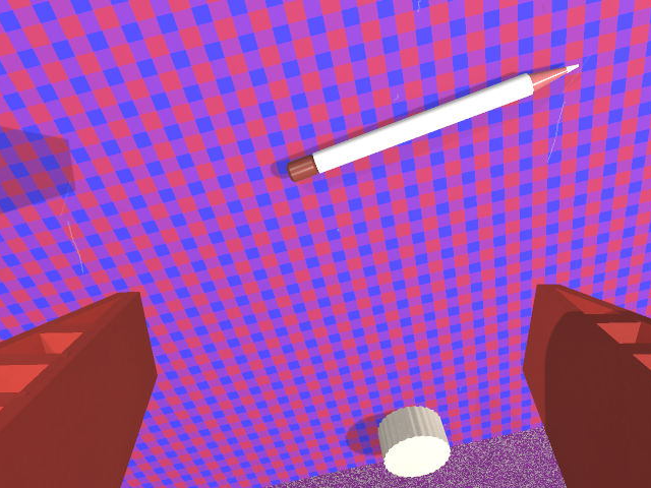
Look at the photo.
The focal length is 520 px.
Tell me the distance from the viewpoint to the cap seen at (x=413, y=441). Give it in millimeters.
Roughly 246 millimeters.
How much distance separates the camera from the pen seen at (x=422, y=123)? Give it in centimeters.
Around 16.9 centimeters.
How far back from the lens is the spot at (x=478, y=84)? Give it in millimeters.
The camera is 171 millimeters from the spot at (x=478, y=84).
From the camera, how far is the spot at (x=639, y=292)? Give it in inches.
That's 9.0 inches.
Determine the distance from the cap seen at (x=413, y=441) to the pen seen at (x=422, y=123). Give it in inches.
My estimate is 6.0 inches.
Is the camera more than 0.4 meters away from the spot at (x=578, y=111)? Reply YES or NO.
NO
